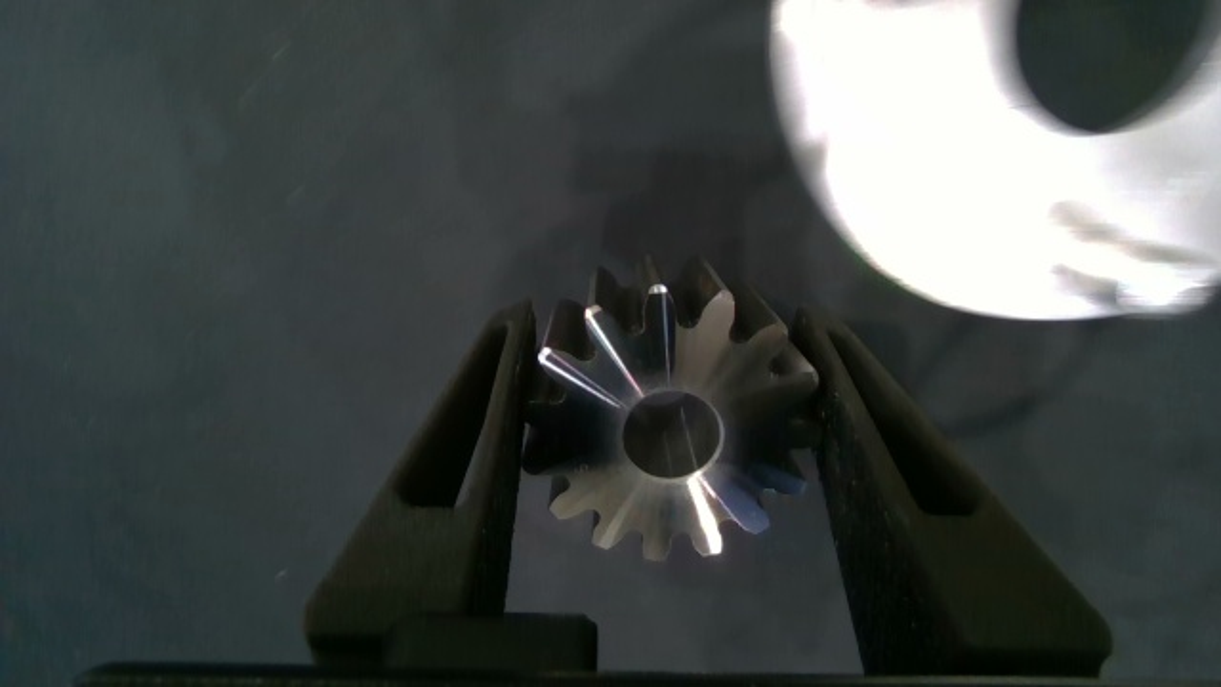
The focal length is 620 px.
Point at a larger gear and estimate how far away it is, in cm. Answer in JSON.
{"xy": [683, 374], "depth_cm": 10.0}
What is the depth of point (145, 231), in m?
0.17
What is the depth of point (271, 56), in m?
0.15
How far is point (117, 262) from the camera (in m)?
0.17
